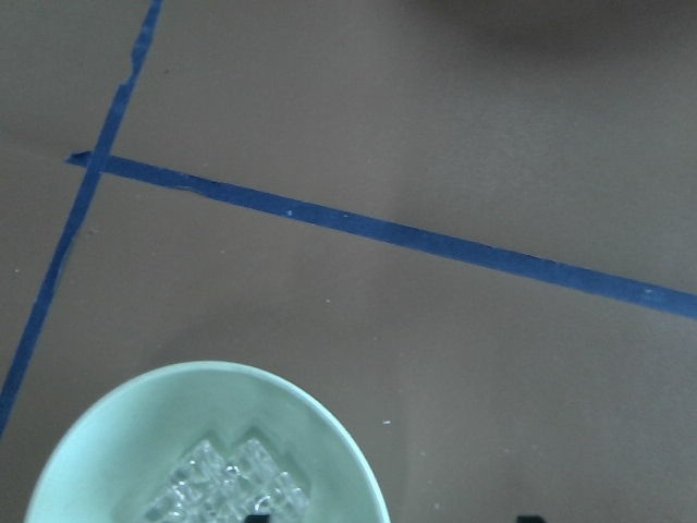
### quick check: the spot at pixel <499, 324> or the spot at pixel <10, 238> closer to cam?
the spot at pixel <499, 324>

### quick check: the spot at pixel <34, 43> or the spot at pixel <331, 193> closer to cam?
the spot at pixel <331, 193>

### Distance of the spot at pixel <539, 80> from the lens?
24.2 cm

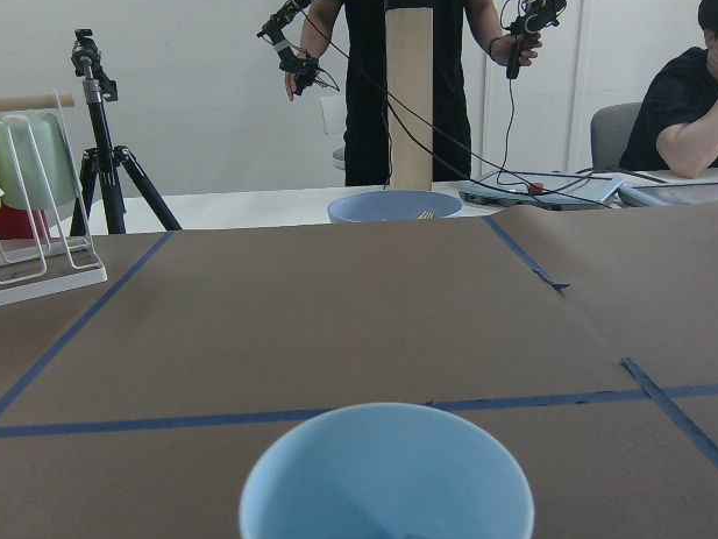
### quick check: the spot at pixel <498, 452> or the spot at pixel <227, 403> closer to cam?
the spot at pixel <498, 452>

### quick check: the spot at pixel <676, 174> or the spot at pixel <375, 246> closer to cam?
the spot at pixel <375, 246>

### Distance of the spot at pixel <644, 445> from the lens?
28.1 cm

